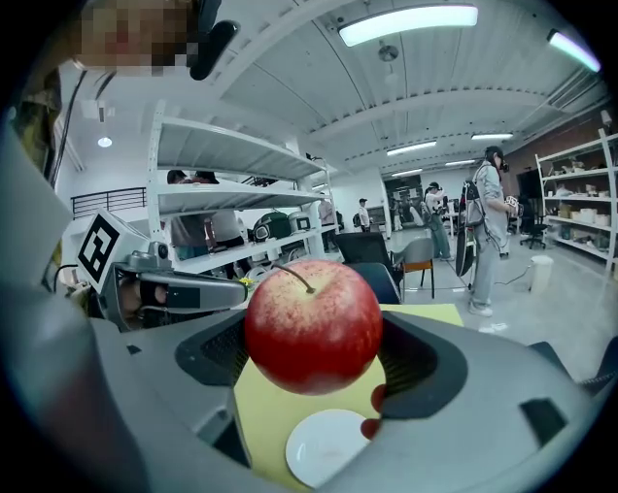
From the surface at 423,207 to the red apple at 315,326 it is 3.25m.
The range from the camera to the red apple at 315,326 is 0.06m.
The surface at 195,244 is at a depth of 1.12m.
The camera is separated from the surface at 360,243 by 1.16m.
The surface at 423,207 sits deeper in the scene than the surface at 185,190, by 1.72m.
